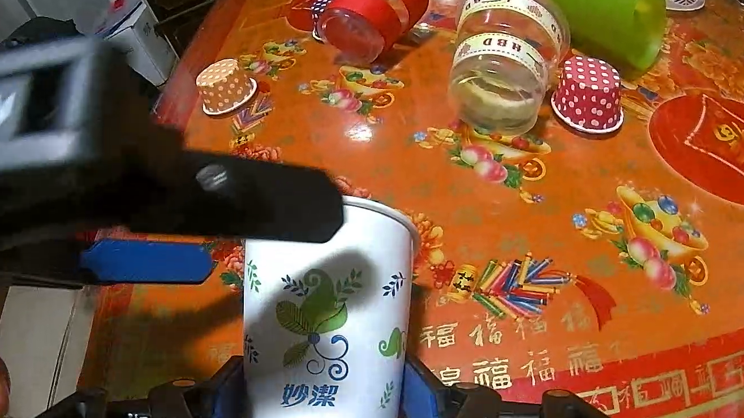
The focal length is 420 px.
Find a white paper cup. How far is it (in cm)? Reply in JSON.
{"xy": [326, 334], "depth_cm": 11.5}
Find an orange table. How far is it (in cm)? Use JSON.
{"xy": [555, 227], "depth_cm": 18.8}
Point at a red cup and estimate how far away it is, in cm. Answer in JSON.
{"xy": [375, 16], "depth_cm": 25.7}
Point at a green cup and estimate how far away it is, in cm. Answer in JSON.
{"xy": [612, 16], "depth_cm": 19.5}
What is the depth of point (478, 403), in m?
0.087
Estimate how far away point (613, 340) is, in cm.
15.1
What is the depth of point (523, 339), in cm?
16.6
